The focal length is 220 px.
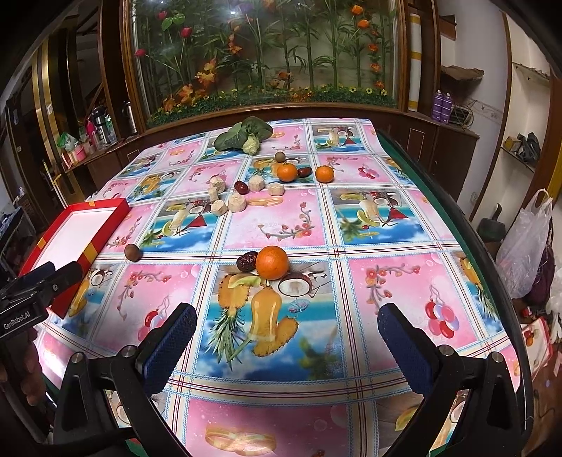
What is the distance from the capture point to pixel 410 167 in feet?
1.328

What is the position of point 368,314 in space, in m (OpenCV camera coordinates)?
(0.077, 0.068, 0.183)

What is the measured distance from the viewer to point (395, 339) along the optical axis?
0.079 metres

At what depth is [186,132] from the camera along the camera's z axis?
3.876 ft

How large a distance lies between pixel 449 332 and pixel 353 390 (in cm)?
11.2

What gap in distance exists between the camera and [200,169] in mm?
443

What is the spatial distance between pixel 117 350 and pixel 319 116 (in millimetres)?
1355

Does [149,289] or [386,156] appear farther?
[386,156]

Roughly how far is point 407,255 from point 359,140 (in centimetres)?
39.1

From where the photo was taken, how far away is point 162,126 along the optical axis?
1152 mm

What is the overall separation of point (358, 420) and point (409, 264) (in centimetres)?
17.5

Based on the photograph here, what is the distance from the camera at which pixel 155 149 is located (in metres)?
0.590

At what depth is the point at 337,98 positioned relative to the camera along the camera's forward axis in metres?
1.103

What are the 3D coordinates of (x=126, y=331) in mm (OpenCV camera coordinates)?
(-176, 99, 174)

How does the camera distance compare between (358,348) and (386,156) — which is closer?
(358,348)

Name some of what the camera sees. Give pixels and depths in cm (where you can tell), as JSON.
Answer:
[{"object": "orange", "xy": [272, 263], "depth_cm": 20.4}, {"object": "leafy green vegetable", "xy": [244, 137], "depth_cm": 44.7}, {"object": "plastic bag", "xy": [527, 246]}, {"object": "tray", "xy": [83, 229]}, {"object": "small brown fruit", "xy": [279, 156], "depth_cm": 42.0}, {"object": "dark red date", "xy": [245, 262], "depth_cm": 22.4}]

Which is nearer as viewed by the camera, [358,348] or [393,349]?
[393,349]

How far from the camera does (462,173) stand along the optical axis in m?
1.150
